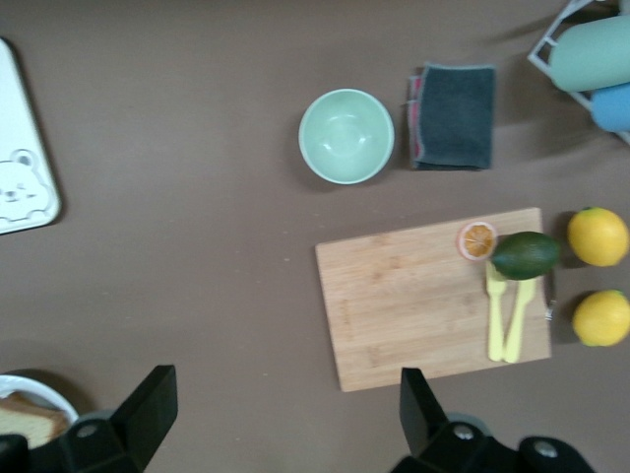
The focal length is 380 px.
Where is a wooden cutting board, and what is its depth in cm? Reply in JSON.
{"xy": [406, 300], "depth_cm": 56.7}
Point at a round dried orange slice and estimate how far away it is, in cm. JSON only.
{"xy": [477, 236], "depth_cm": 54.6}
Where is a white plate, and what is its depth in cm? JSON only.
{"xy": [44, 396], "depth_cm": 57.8}
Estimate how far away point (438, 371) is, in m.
0.588
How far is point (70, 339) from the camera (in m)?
0.593
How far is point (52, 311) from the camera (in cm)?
58.5
